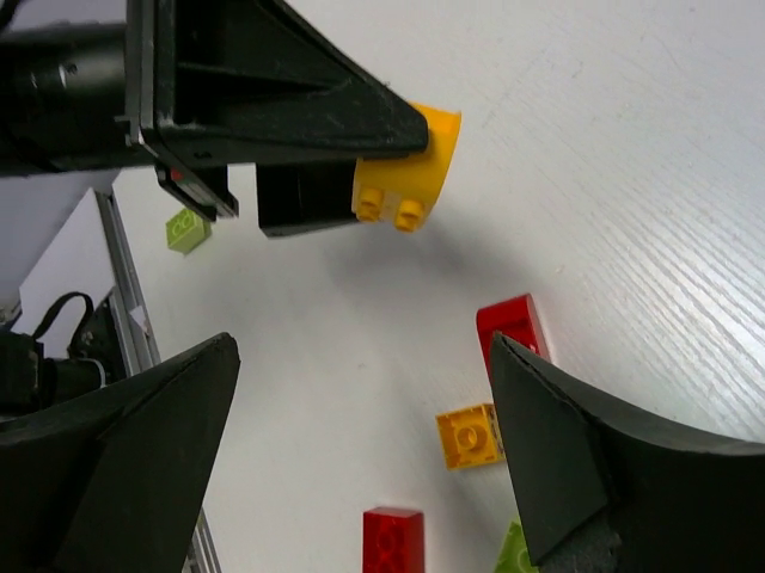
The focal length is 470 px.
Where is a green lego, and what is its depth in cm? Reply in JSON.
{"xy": [187, 227], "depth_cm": 46.7}
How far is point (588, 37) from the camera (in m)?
0.296
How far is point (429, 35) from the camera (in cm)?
37.0
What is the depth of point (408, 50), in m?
0.380
